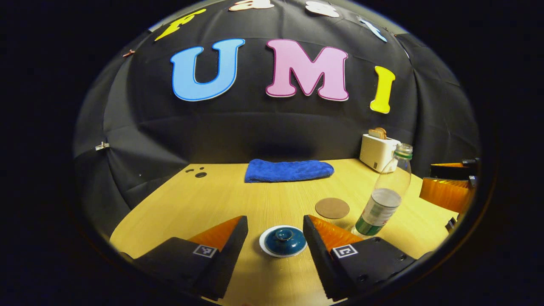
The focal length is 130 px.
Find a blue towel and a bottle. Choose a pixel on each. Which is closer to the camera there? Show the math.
Blue towel: at (265, 171), depth ≈ 53.5 cm
Bottle: at (369, 226), depth ≈ 15.6 cm
Comparison: 15.6 < 53.5
Closer: bottle
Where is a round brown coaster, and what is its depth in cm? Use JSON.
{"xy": [331, 207], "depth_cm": 30.8}
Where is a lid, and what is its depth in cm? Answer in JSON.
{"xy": [282, 241], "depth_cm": 16.0}
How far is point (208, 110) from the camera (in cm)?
49.3
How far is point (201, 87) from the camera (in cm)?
42.7
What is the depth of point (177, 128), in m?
0.52
